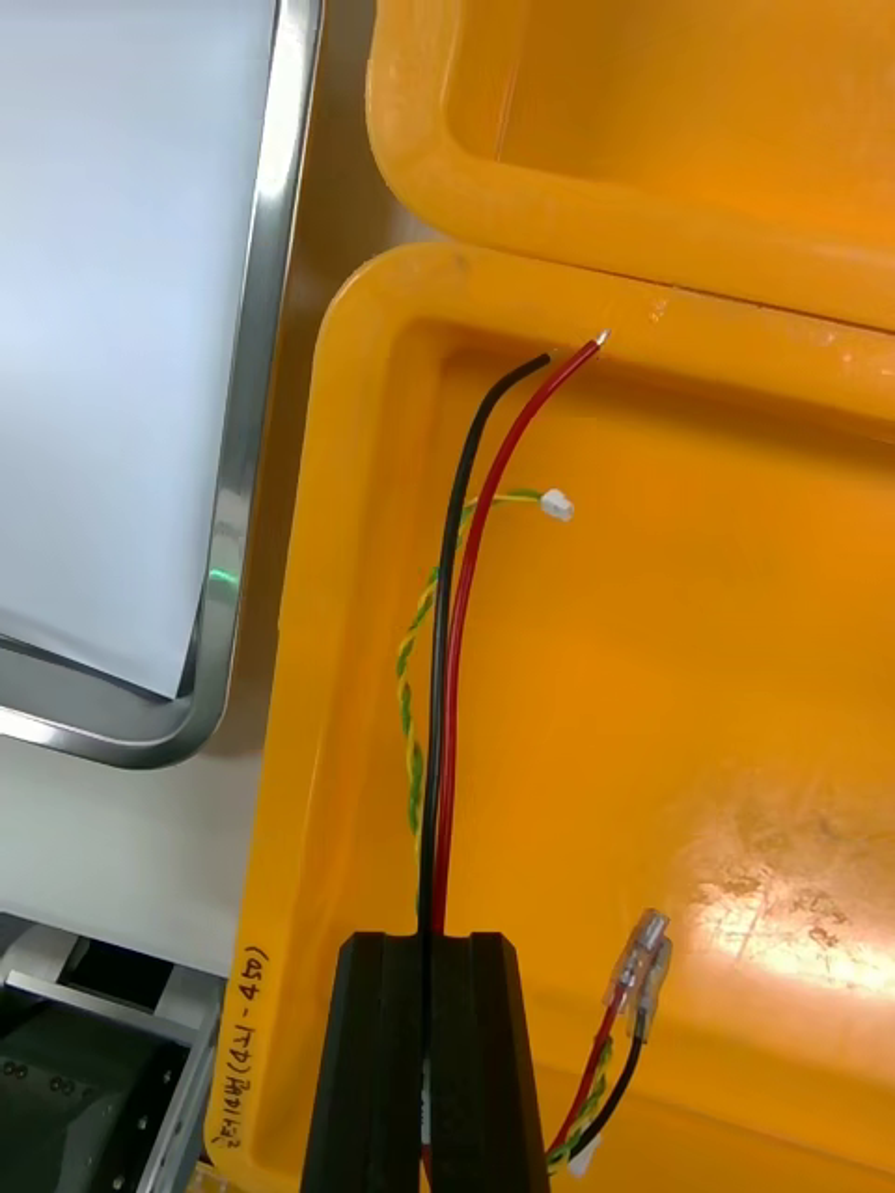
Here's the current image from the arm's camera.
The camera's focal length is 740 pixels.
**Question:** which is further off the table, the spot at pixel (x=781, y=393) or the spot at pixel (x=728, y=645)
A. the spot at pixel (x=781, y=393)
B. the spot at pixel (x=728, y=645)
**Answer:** A

